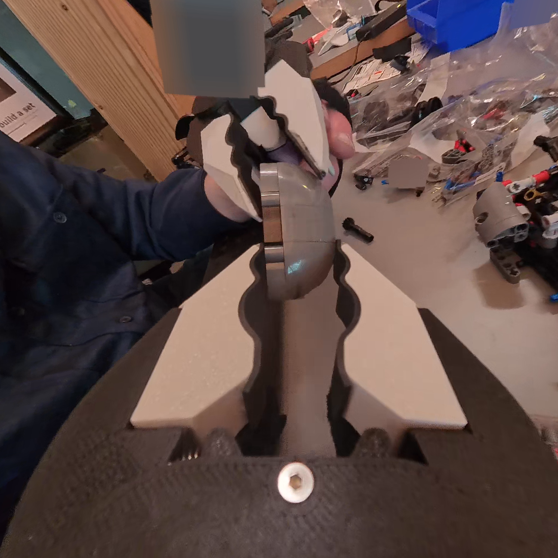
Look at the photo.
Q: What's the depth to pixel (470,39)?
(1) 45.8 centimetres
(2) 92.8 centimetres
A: (1)
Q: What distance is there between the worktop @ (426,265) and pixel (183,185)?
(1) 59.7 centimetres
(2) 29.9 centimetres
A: (2)
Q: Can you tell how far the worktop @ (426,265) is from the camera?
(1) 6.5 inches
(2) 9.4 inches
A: (2)
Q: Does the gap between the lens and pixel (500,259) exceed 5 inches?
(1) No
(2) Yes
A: (2)
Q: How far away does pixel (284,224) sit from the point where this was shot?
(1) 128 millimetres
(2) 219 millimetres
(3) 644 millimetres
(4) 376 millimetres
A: (1)
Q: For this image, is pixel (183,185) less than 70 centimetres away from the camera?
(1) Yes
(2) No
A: (1)
